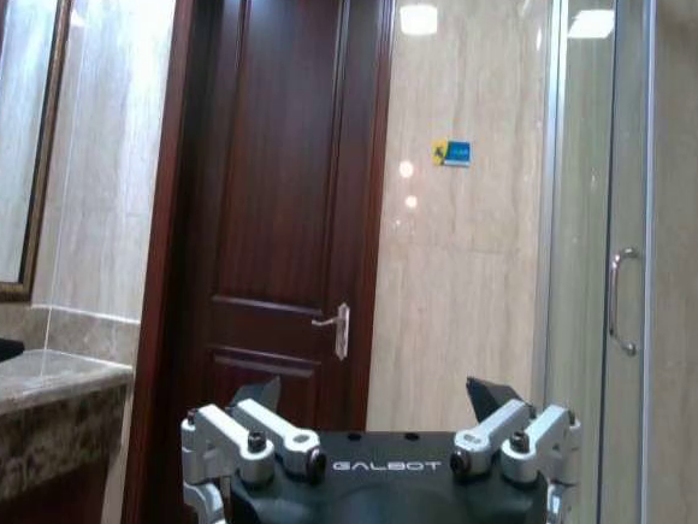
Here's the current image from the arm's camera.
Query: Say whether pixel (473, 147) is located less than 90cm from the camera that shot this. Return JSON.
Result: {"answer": false}
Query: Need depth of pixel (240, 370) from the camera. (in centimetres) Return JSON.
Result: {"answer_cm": 143}
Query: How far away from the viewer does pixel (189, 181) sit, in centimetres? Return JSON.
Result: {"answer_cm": 150}
